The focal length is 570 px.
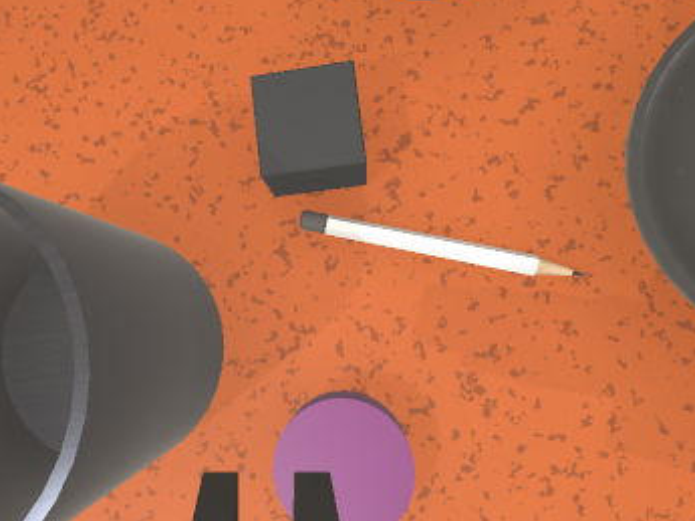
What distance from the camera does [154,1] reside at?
0.739 ft

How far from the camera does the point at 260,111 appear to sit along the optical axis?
184mm

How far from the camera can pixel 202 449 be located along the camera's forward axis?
208mm

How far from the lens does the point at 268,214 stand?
216 millimetres

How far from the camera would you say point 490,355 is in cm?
20.9

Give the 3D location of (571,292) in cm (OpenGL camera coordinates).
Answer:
(7.7, -1.1, -21.1)

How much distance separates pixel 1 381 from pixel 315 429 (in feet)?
0.40

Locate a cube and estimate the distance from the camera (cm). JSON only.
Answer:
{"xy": [309, 129], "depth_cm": 18.3}

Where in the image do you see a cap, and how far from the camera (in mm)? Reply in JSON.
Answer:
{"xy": [353, 461], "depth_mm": 187}

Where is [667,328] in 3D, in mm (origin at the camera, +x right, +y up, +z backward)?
(108, -23, -209)

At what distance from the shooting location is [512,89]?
21.8 cm

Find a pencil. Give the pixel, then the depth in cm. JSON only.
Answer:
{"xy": [432, 244], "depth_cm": 20.7}

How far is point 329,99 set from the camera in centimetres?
18.4

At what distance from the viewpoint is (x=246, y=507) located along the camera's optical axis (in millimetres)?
206
